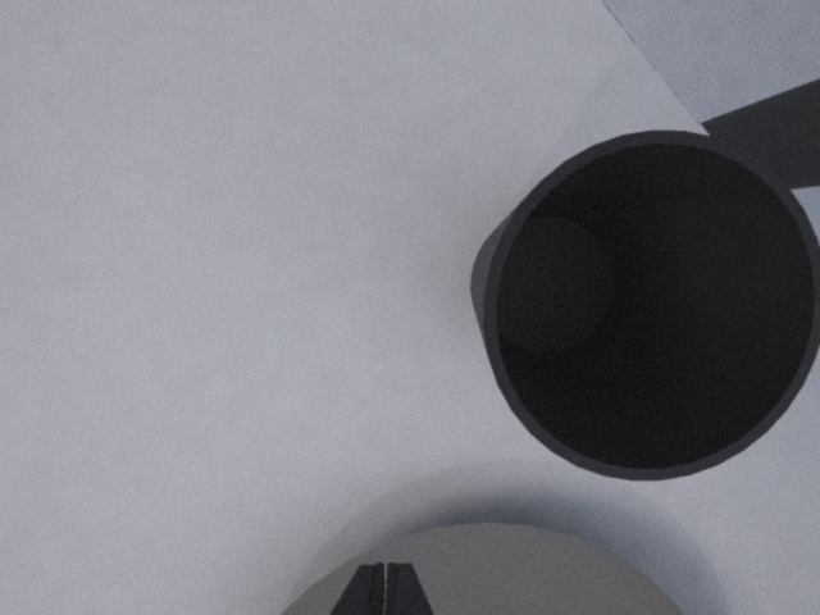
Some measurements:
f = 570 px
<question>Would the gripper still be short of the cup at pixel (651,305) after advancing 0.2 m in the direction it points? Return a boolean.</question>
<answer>False</answer>
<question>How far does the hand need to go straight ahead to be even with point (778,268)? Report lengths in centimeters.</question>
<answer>4.0 cm</answer>
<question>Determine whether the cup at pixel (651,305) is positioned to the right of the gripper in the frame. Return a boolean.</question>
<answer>True</answer>
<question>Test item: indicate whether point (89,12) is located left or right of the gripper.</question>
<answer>Left</answer>
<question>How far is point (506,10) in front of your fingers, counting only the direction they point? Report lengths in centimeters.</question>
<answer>11.4 cm</answer>
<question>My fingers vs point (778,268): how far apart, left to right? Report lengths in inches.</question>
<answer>Right: 3.8 in</answer>
